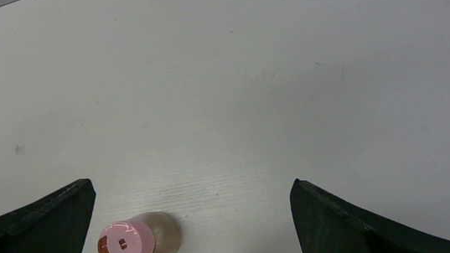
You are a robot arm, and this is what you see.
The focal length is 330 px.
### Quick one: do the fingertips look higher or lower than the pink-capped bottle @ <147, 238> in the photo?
The fingertips are higher in the photo.

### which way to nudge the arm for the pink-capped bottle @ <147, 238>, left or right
Hmm, left.

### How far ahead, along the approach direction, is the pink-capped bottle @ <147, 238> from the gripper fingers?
Still 5.7 centimetres.

